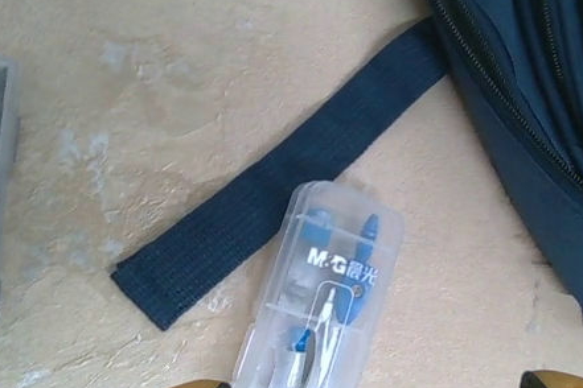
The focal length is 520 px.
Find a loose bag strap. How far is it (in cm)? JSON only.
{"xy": [280, 174], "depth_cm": 18.3}
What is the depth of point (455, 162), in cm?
22.4
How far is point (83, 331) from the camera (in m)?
0.153
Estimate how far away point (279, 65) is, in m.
0.186
